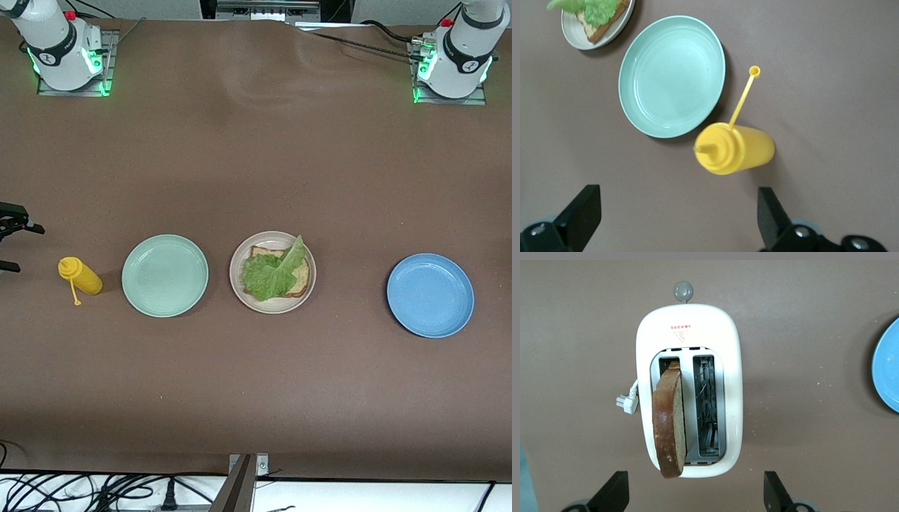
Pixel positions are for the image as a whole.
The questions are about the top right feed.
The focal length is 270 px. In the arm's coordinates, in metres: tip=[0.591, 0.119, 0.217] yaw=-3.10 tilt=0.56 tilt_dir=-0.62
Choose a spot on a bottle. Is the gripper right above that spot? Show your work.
Bottle: pixel (735, 147)
Going straight down, the gripper lands at: (763, 169)
Offset right in the image: about 0.010 m, ignoring height (the point only appears left of the landing spot because of the viewpoint)
Offset up in the image: about 0.028 m
Image right, in the arm's axes = (cos(yaw), sin(yaw)) = (cos(-3.10), sin(-3.10)) = (-0.999, -0.042)
Image up, in the arm's axes = (-sin(yaw), cos(yaw)) = (0.042, -0.999)
Move = offset right * image right + offset up * image up = 0.010 * (-0.999, -0.042) + 0.028 * (0.042, -0.999) = (-0.009, -0.028) m
Target = tip + move = (0.591, 0.119) + (-0.009, -0.028) = (0.582, 0.091) m
Distance to move = sqrt((-0.009)^2 + (-0.028)^2) = 0.029 m
Lined up (within 0.02 m)? 0.029 >= 0.02, so no
